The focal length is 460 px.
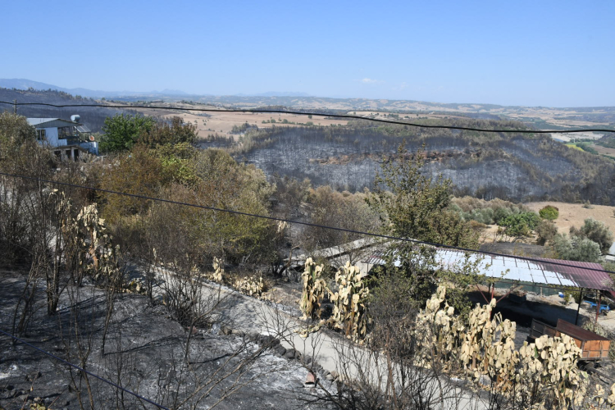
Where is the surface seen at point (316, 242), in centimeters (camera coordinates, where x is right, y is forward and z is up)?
(44, 2136, -174)

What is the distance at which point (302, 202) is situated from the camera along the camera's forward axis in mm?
36156

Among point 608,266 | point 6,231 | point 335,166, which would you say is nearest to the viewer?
point 6,231

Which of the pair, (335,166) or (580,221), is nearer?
(580,221)

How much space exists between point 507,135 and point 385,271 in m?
72.3

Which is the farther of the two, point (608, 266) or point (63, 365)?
point (608, 266)

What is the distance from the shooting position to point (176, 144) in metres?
31.4

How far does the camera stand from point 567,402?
8914 millimetres

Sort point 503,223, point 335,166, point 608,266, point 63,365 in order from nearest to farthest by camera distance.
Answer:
point 63,365 < point 608,266 < point 503,223 < point 335,166

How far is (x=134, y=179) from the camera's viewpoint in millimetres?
21656

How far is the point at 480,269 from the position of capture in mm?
14625

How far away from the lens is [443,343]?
9844 millimetres

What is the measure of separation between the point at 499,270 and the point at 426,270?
3475 mm

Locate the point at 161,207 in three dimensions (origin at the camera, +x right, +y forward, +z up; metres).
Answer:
(-4.91, 15.41, -0.10)

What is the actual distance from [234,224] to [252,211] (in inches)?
48.6

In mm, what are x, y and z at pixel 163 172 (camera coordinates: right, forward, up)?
(-7550, 24094, 1699)

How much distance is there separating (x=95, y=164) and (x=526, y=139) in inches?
2800

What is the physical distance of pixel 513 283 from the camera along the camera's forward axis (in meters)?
14.5

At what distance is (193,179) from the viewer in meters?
25.7

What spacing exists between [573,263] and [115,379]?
15.4 meters

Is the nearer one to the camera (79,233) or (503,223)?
(79,233)

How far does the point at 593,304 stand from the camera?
62.5 ft

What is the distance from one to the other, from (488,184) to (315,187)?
2287 cm
